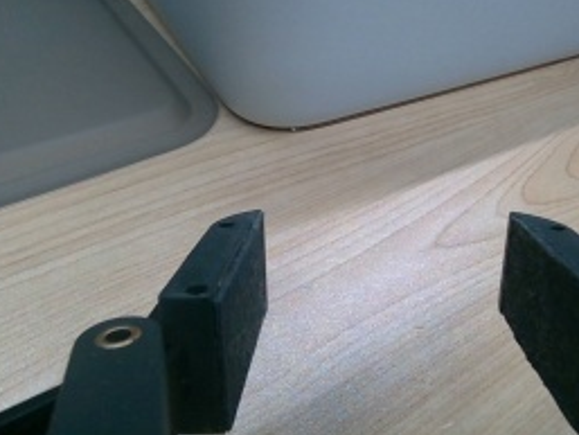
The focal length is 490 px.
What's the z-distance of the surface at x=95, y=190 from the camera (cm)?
Around 17.2 cm.
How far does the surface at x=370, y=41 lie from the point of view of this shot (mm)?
Around 176 mm.
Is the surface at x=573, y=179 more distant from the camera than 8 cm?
Yes.
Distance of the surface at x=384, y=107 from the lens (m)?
Around 0.214 m.
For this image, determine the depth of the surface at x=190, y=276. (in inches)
Around 3.0 in.
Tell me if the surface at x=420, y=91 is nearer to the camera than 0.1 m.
No.
